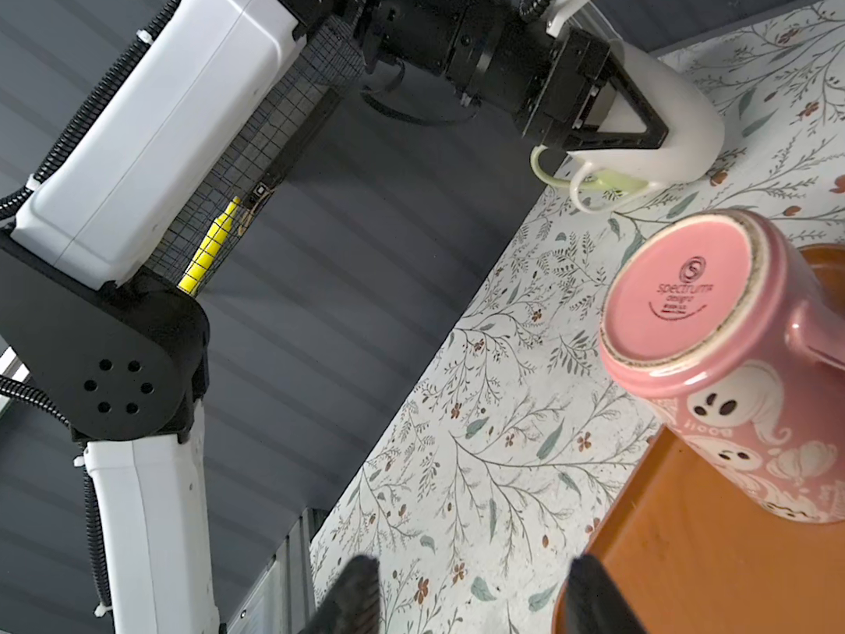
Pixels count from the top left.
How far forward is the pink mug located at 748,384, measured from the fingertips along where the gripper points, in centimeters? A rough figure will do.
about 9cm
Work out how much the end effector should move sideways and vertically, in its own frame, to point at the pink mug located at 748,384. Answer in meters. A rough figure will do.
right: 0.10m, then down: 0.03m
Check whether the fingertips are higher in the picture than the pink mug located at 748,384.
no
